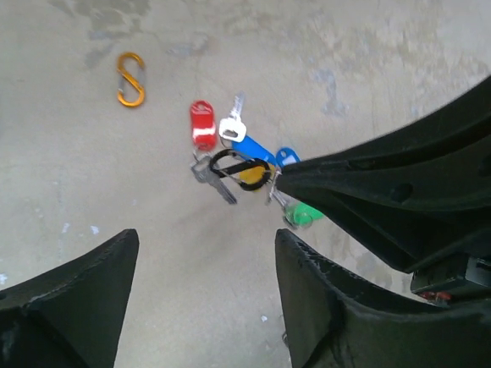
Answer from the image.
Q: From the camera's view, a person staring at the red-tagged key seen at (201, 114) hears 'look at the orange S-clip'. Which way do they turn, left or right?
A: Left.
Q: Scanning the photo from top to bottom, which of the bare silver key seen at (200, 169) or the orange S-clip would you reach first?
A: The orange S-clip.
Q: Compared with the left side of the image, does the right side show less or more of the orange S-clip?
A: Less.
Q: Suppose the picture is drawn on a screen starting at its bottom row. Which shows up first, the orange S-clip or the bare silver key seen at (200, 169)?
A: The bare silver key.
